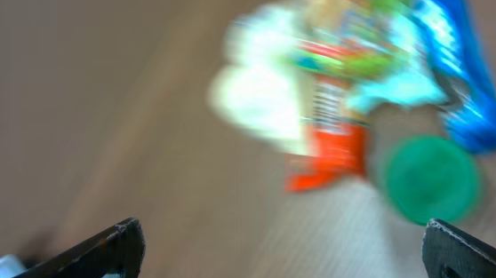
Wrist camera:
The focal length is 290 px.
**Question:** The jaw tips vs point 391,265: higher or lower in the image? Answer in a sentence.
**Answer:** The jaw tips are higher in the image.

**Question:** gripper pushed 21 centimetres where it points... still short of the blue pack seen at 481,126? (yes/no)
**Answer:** No

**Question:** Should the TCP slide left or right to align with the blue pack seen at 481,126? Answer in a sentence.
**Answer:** With the gripper as reference, the blue pack seen at 481,126 sits to the right.

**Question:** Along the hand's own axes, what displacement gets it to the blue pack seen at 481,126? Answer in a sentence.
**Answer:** Measured from the fingertips in the gripper's frame, the blue pack seen at 481,126 lies 16.8 centimetres right, 2.8 centimetres down and 15.0 centimetres forward.

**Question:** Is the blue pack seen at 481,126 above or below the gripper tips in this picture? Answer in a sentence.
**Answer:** The blue pack seen at 481,126 appears above the gripper tips in the picture.

